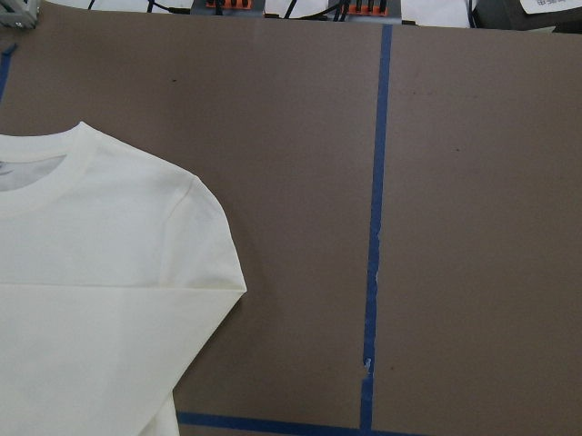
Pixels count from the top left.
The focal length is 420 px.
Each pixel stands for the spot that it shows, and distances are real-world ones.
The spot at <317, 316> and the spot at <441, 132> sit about 8.5 inches from each other.
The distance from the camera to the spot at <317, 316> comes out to 14.9 inches.
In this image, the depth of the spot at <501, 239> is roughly 15.3 inches.
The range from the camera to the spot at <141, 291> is 15.3 inches.
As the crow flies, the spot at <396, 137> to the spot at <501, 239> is 5.4 inches.
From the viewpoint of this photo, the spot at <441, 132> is 16.3 inches away.
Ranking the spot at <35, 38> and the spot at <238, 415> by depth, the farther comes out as the spot at <35, 38>.
